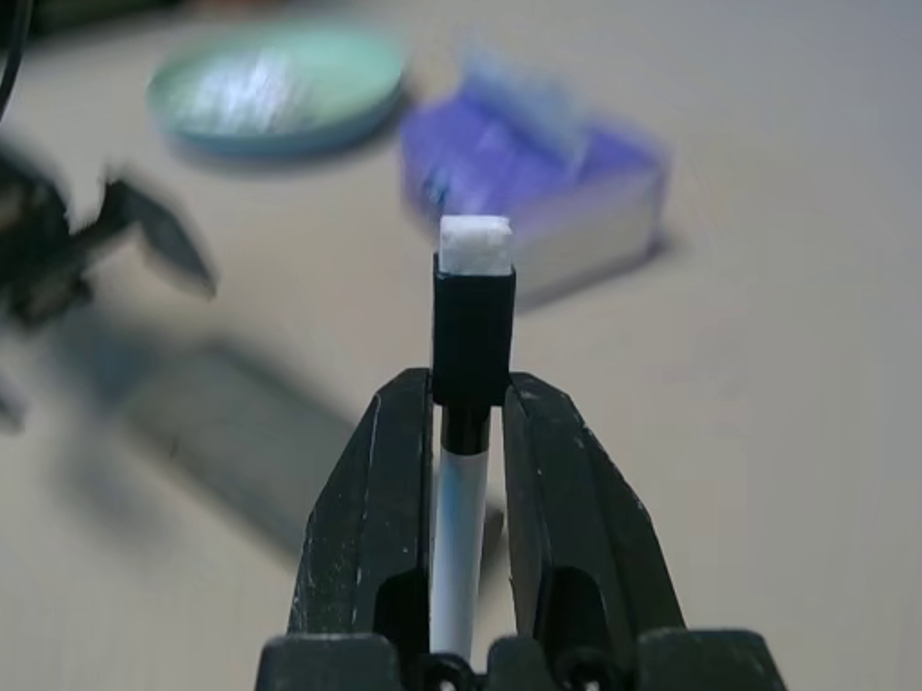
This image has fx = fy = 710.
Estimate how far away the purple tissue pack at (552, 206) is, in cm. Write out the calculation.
True size ≈ 14.0 cm
Edge pixels: (404, 175), (657, 228)
Size in the image = √((657 - 404)² + (228 - 175)²) = 258 px
Distance from the camera = focal length · true size / size in the image = 710 · 14.0 / 258 = 38.5 cm
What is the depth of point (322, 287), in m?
0.384
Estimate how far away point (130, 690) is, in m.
0.230
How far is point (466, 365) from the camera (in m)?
0.115
